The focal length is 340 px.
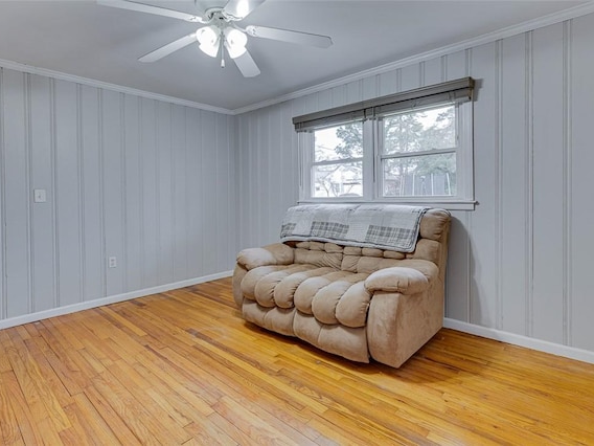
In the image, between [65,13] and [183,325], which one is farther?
[183,325]

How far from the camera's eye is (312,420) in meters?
1.65

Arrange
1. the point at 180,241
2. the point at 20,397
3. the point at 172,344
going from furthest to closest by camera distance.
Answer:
1. the point at 180,241
2. the point at 172,344
3. the point at 20,397

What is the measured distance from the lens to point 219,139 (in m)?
4.43

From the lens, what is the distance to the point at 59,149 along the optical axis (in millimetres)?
3133

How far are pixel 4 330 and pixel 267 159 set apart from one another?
301cm

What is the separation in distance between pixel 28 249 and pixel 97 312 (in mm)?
821

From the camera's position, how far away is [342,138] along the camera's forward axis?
3.48 m

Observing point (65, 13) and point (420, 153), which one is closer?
point (65, 13)

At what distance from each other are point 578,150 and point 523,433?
1.76 meters

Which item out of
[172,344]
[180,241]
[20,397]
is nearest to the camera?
[20,397]

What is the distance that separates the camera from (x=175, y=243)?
4.04 m

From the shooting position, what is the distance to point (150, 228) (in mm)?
3818

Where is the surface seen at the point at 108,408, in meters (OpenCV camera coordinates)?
(-0.99, 0.97, 1.75)

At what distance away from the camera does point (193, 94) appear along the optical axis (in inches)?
149

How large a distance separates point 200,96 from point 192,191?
1118 mm

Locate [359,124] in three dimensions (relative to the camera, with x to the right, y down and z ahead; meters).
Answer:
(0.61, -0.97, 3.31)

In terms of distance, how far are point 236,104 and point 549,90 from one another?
318cm

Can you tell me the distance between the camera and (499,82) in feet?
8.13

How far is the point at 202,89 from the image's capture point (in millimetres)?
3615

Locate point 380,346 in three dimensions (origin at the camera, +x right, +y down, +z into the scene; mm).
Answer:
(493, 730, 2003)

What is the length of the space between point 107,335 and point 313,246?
1.88 metres

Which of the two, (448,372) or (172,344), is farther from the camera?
(172,344)
